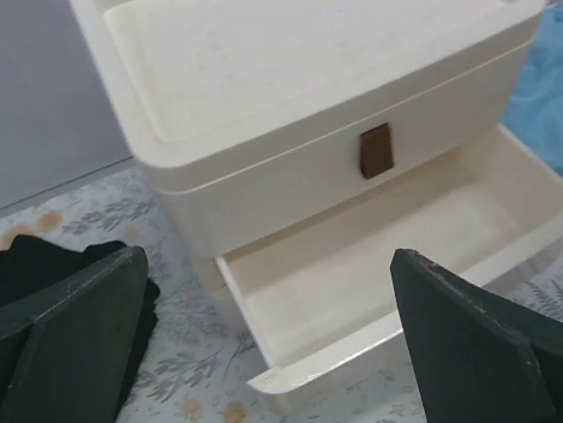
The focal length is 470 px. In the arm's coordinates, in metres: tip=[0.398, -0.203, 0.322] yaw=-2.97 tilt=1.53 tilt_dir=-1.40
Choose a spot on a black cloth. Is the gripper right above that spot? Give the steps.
Black cloth: pixel (35, 263)
Spot straight below the gripper: (292, 390)
Offset right in the picture ≈ -0.273 m
Offset up in the picture ≈ 0.168 m
Picture right, in the arm's axes = (cos(yaw), sin(yaw)) = (cos(-2.97), sin(-2.97)) = (-0.985, -0.171)
Picture up, in the arm's axes = (-sin(yaw), cos(yaw)) = (0.171, -0.985)
Move = offset right × picture right + offset up × picture up = -0.273 × (-0.985, -0.171) + 0.168 × (0.171, -0.985) = (0.298, -0.119) m
New position = tip + move = (0.398, -0.203) + (0.298, -0.119) = (0.696, -0.322) m
Length of the move = √(0.298² + (-0.119)²) = 0.321 m
Lined up (within 0.02 m)? 0.321 ≥ 0.02, so no
